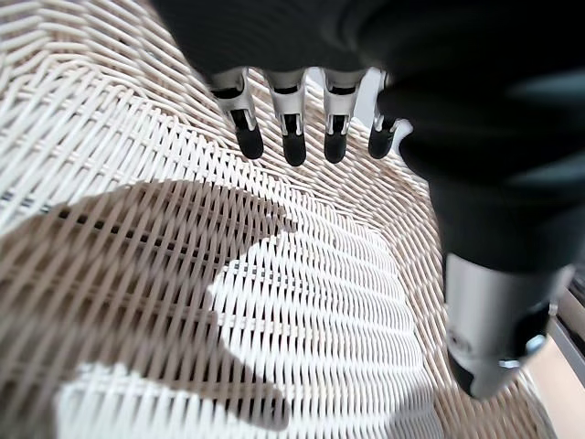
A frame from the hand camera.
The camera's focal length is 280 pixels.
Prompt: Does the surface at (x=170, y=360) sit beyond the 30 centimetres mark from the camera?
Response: No

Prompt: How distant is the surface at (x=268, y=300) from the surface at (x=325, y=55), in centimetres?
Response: 14 centimetres

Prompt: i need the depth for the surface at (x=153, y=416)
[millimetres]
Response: 108 millimetres

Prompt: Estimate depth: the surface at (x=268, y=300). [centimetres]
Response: 17 centimetres

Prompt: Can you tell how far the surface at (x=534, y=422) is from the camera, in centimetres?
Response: 19 centimetres

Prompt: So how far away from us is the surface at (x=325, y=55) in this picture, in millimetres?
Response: 66 millimetres

